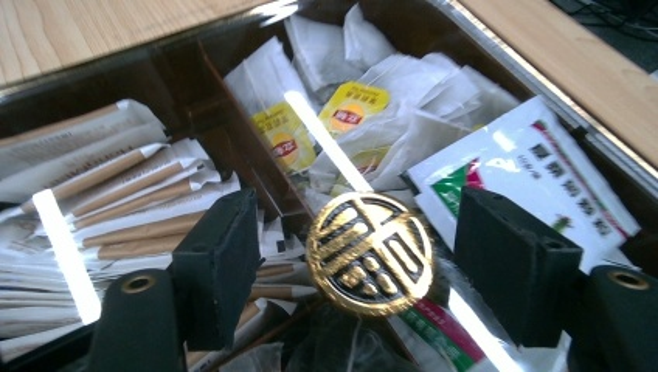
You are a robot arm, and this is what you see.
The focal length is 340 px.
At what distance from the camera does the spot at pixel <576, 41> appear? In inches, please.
10.6in
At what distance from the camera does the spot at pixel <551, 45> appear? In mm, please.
264mm
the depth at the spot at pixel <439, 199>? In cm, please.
12.6cm
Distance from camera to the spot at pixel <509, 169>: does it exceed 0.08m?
Yep
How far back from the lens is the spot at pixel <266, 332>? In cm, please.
10.4cm
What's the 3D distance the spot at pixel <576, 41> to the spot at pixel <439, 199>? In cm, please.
24.6cm
